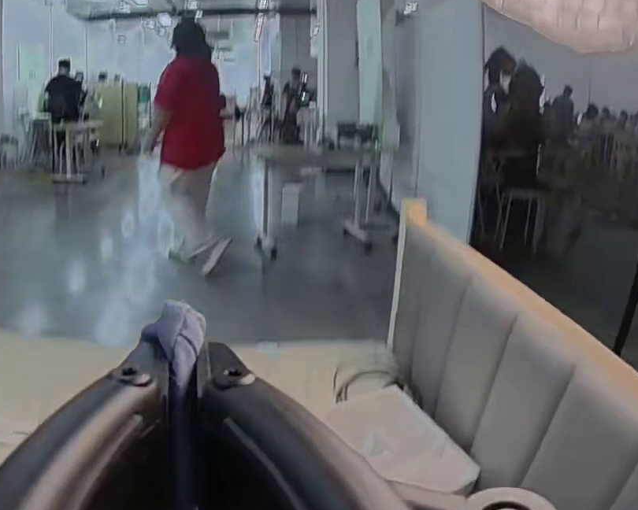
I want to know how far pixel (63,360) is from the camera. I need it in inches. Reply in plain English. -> In this image, the depth of pixel (63,360) is roughly 39.3 in.
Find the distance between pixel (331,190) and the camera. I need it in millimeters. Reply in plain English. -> The distance from the camera to pixel (331,190) is 5378 mm.
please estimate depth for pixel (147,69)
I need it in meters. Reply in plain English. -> Measured from the camera, pixel (147,69) is 6.439 m away.
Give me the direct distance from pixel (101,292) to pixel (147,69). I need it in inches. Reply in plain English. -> Pixel (147,69) lies at a distance from pixel (101,292) of about 210.4 in.
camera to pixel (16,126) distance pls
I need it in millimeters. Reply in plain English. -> Pixel (16,126) has a depth from the camera of 5716 mm.
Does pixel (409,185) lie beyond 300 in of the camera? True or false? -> false
